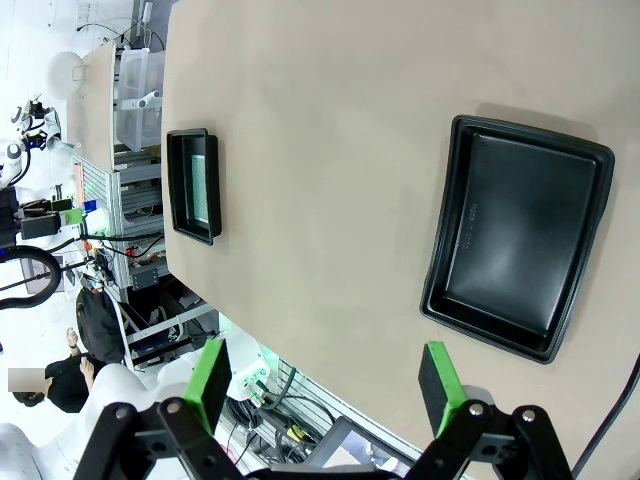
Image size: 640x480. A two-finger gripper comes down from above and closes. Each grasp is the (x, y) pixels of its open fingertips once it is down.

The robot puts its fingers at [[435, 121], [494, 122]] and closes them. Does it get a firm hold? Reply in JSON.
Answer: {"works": false, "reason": "finger_hits_object"}

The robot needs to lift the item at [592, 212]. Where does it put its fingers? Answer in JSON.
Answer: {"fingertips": [[563, 253], [597, 264]]}

